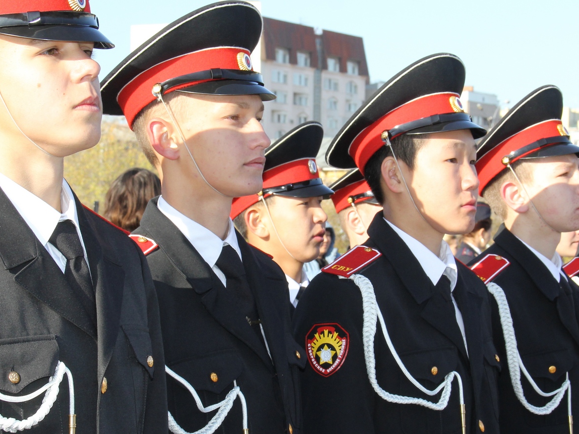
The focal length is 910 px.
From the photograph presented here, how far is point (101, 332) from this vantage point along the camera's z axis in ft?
7.21

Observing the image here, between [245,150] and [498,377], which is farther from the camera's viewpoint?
[498,377]

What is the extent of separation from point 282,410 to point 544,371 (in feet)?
4.69

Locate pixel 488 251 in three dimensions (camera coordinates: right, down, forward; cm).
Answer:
(97, 17, 439)

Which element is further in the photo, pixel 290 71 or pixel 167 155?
pixel 290 71

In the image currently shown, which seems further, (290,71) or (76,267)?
(290,71)

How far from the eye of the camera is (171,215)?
3.27 m

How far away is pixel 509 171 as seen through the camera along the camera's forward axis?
4529mm

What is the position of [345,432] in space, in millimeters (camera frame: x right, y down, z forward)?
(204, 783, 3288)

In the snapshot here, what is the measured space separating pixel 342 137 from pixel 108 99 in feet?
3.52

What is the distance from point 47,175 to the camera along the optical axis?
7.75 feet

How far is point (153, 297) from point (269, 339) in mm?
609

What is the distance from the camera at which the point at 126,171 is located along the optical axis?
18.2 ft

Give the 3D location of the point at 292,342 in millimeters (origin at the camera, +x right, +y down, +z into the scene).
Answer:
(12, 435, 3143)

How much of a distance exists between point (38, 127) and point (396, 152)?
1899 mm

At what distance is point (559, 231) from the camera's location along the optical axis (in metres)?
4.34

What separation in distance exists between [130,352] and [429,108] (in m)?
1.98

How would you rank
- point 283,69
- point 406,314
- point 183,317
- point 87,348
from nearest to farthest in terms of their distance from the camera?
point 87,348 < point 183,317 < point 406,314 < point 283,69

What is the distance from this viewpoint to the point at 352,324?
3.46m

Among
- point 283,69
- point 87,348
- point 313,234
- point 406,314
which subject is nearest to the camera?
point 87,348

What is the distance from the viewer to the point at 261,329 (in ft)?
10.1

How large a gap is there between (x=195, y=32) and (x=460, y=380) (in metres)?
1.64

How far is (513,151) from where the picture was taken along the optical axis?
4.50m
